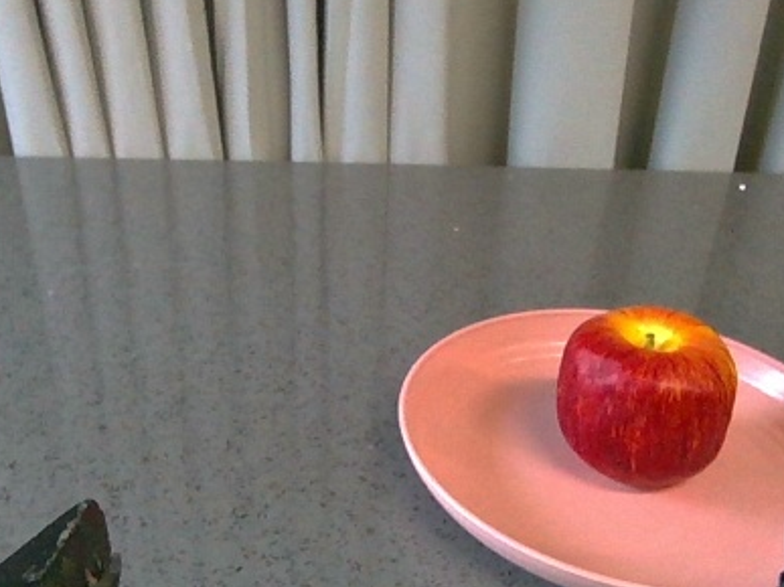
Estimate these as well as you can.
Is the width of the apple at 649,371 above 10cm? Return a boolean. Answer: False
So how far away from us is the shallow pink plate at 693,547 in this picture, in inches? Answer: 12.3in.
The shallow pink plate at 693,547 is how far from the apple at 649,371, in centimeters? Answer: 7.2cm.
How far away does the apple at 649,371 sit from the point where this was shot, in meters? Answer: 0.304m.
